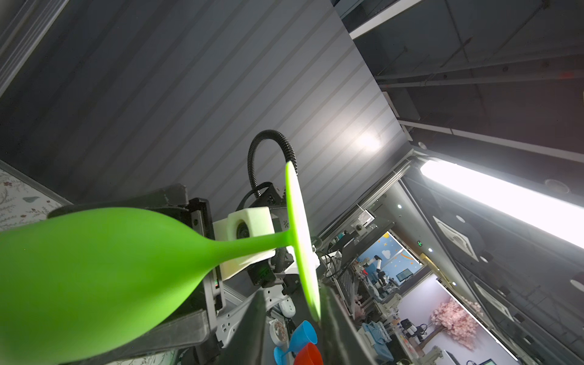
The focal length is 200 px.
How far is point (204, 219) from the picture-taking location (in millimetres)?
197

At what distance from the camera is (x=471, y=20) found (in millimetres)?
2117

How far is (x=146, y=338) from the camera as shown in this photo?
0.127 meters

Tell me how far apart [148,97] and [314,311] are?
2.338 ft

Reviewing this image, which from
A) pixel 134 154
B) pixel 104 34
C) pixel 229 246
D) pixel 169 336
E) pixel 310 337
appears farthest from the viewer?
pixel 310 337

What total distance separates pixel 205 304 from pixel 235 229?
0.195ft

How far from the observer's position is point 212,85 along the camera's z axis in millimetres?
609

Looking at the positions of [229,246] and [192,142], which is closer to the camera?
[229,246]

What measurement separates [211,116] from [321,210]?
1.676ft

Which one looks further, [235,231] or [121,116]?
[121,116]

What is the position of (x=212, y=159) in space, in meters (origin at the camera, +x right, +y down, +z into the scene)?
(-0.265, -0.073, 0.678)

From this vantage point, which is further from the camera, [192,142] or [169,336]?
[192,142]

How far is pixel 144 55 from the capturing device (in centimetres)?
55.5

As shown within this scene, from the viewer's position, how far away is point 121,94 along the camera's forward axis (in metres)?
0.575

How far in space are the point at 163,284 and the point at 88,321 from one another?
0.089 ft

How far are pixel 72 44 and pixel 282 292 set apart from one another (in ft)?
2.631

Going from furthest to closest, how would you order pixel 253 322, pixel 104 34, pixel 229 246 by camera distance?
1. pixel 104 34
2. pixel 229 246
3. pixel 253 322

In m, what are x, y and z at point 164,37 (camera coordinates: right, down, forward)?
(-0.345, -0.366, 0.550)

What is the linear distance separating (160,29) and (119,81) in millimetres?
177

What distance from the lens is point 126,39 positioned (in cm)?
53.8

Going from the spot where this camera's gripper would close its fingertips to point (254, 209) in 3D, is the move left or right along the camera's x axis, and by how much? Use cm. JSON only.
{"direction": "left", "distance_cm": 2.7}

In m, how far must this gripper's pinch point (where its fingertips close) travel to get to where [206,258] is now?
0.048

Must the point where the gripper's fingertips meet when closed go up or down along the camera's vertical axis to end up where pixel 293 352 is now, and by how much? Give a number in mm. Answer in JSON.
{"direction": "down", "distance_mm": 602}

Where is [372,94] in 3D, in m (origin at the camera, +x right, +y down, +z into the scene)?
(0.273, -0.281, 0.695)

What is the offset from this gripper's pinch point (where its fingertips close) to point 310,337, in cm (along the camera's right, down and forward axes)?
(7.0, 50.8, 69.4)

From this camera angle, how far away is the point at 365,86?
683 millimetres

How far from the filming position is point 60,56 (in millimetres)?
526
